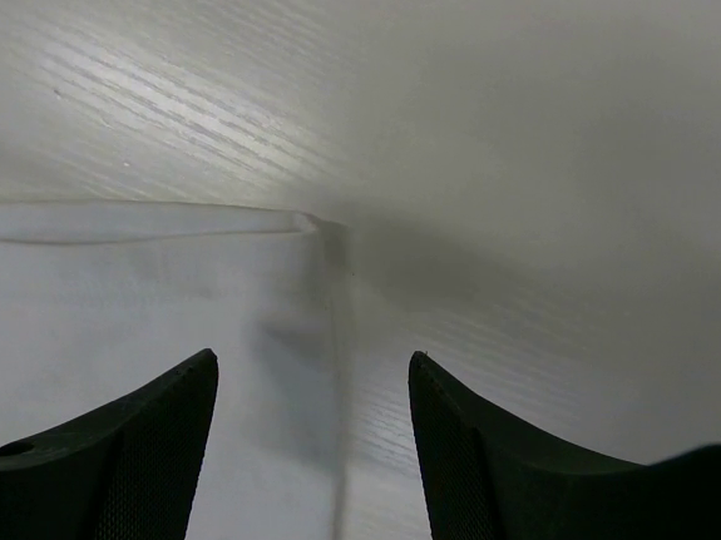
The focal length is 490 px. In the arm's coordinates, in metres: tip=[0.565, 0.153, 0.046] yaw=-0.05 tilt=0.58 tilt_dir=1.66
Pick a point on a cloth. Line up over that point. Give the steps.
Cloth: pixel (57, 306)
Spot straight below the gripper: (321, 332)
Error right in the picture ≈ -0.095 m
Error up in the picture ≈ 0.007 m
Picture right, in the arm's axes = (cos(yaw), sin(yaw)) = (cos(-0.05), sin(-0.05)) = (0.999, -0.050)
Picture up, in the arm's axes = (-sin(yaw), cos(yaw)) = (0.050, 0.999)
Move = error right × picture right + error up × picture up = -0.095 × (0.999, -0.050) + 0.007 × (0.050, 0.999) = (-0.095, 0.012) m
New position = tip + move = (0.565, 0.153) + (-0.095, 0.012) = (0.470, 0.165) m
Distance to move = √((-0.095)² + 0.012²) = 0.096 m
Lined up to begin with (within 0.02 m)? 0.096 ≥ 0.02, so no
